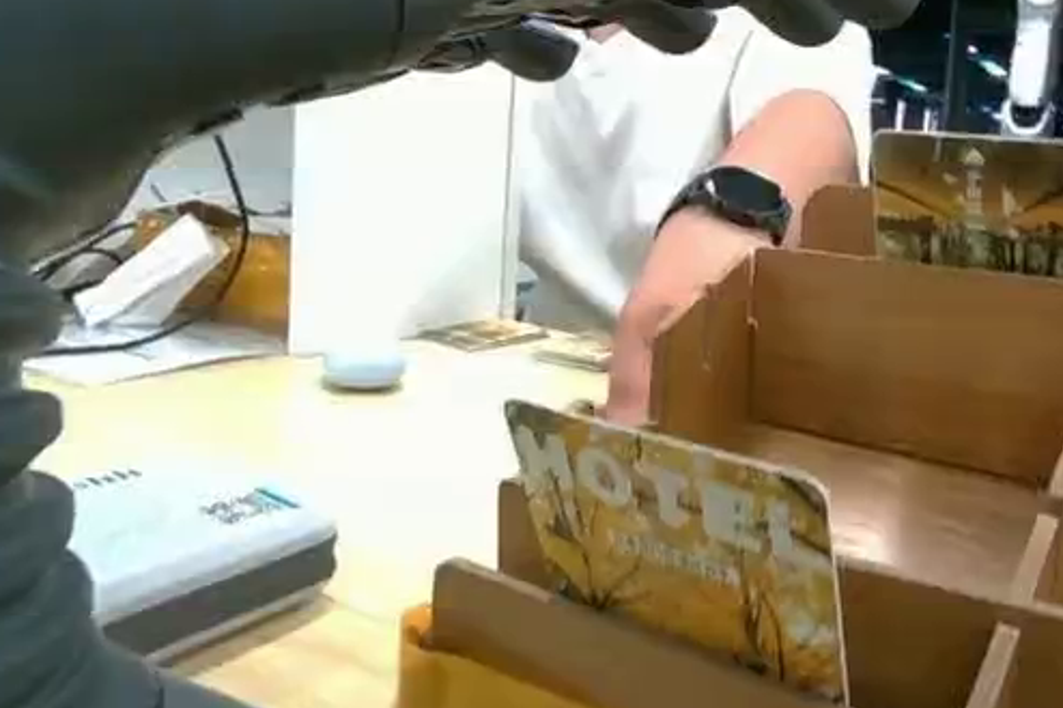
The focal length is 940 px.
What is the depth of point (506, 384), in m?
0.557
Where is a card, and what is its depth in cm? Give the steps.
Location: (982, 199)
Opposite edges: (975, 266), (985, 136)
Size in the image = √((985 − 975)² + (266 − 136)²) = 130 px
Physical size ≈ 3.3 cm
Depth = focal length × physical size / size in the image = 940 × 3.3 / 130 = 23.9 cm
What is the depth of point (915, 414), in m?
0.239
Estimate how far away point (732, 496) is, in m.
0.121
